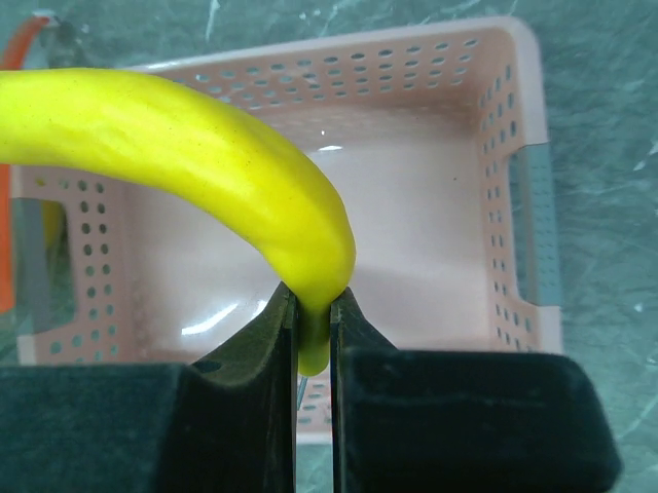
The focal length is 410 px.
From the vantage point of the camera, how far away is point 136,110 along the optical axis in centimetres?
10.8

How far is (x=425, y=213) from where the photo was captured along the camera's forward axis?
28.1 cm

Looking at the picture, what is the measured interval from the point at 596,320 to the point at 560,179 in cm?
9.9

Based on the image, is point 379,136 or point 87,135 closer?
point 87,135

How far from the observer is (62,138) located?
0.364 ft

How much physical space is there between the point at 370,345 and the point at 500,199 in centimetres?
18.2

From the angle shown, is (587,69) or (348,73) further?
(587,69)

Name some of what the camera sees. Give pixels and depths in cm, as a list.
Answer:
- pink basket (494, 63): 21.8 cm

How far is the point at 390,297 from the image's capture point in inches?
11.22

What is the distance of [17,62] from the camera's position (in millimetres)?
268

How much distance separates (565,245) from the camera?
0.273 metres

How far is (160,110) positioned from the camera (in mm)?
108

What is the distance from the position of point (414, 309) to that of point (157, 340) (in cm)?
19.5

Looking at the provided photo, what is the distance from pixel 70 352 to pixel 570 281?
331 mm

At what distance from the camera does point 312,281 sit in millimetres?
121

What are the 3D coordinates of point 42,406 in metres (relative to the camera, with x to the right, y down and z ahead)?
(-0.023, 0.013, 0.031)

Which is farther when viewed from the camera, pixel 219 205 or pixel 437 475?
pixel 219 205

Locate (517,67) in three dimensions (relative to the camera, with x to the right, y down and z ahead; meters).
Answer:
(0.089, -0.086, 0.196)
